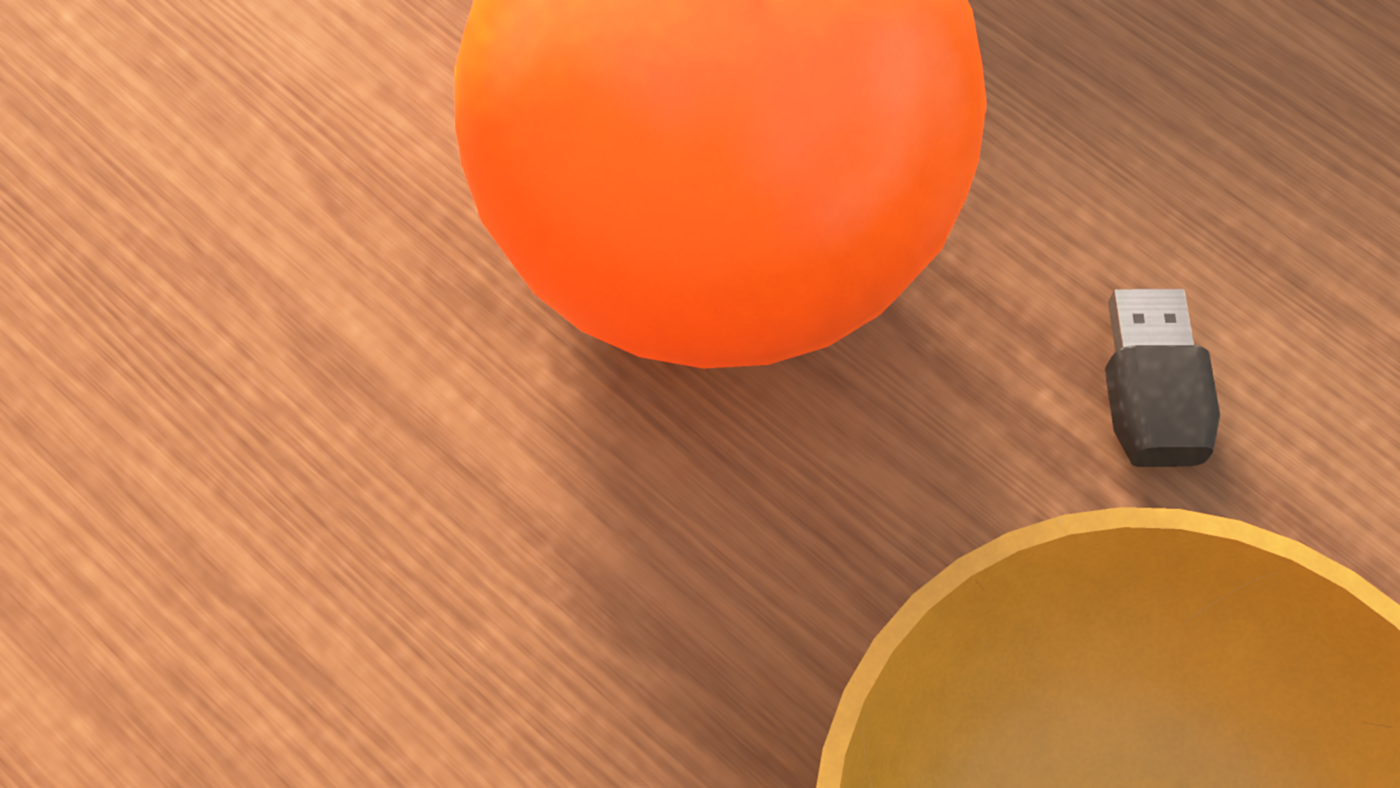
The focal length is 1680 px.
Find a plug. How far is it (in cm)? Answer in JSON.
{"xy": [1160, 381], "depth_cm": 26.9}
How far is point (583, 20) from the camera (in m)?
0.22
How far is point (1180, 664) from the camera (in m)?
0.25
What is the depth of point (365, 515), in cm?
26.6
